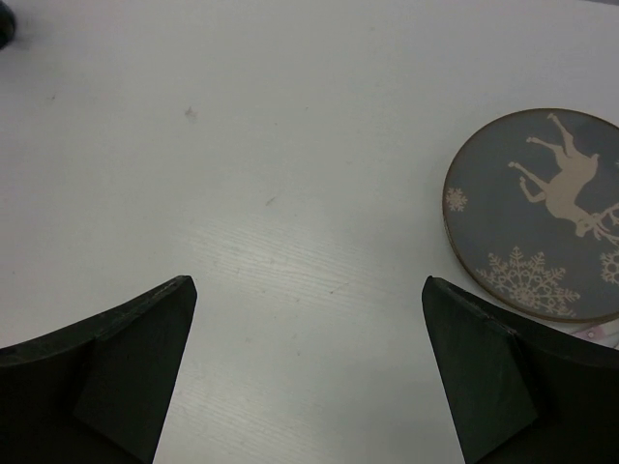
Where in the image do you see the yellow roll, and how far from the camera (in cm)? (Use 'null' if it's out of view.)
null
